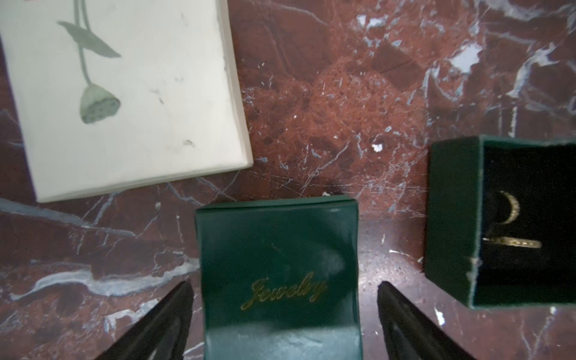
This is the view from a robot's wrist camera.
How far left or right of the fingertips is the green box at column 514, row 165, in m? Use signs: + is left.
-0.131
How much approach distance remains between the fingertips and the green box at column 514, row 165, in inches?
1.7
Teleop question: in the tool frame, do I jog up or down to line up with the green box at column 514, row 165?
up
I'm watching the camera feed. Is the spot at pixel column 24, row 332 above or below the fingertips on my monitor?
below
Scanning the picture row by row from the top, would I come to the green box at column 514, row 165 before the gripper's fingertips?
yes
